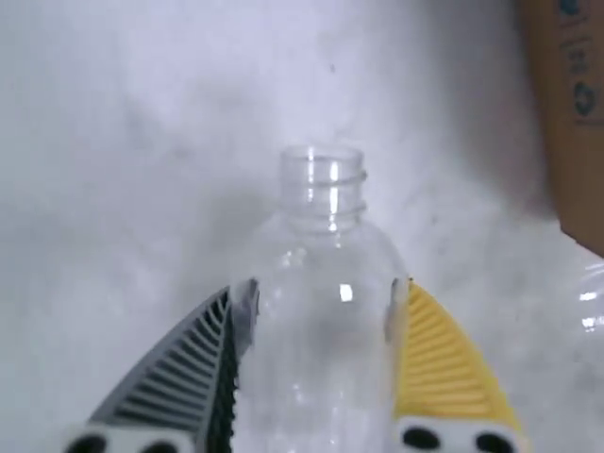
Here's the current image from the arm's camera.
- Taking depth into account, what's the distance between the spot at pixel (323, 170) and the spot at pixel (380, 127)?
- 0.8 in.
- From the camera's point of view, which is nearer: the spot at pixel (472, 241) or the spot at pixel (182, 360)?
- The spot at pixel (182, 360).
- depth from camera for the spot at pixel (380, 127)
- 4.9 in.
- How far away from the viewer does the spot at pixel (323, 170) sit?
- 5.2 in.
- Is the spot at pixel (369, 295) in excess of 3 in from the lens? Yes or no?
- Yes.
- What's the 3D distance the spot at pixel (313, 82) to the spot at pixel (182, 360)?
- 3.2 in.
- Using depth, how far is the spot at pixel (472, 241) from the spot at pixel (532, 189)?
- 0.9 in.
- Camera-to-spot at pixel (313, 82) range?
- 4.8 in.
